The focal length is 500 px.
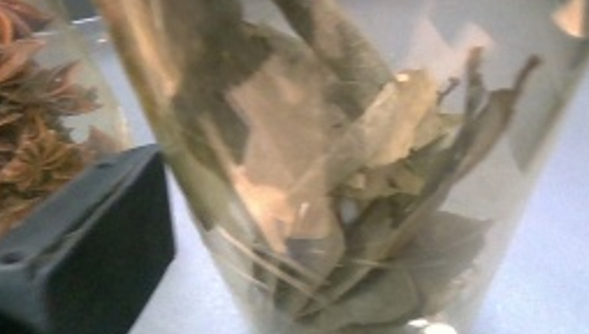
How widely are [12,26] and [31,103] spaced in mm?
17

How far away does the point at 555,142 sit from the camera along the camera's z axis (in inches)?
7.02

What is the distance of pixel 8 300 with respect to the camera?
0.06m

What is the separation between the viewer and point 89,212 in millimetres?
72

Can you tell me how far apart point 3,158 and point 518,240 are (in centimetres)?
14.5

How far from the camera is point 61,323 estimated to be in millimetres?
65

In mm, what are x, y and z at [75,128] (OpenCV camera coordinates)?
(-54, -10, 131)

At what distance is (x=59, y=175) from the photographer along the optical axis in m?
0.13

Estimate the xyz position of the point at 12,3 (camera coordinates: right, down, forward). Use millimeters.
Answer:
(-64, -38, 120)

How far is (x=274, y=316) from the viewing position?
111mm

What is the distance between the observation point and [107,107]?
14.6cm

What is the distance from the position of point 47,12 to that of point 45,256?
8.5 cm

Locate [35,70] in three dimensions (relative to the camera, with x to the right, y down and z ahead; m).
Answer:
(-0.059, -0.022, 0.120)

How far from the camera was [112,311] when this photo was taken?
7.6cm

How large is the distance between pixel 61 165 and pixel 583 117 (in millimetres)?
179

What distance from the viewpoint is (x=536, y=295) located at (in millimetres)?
148
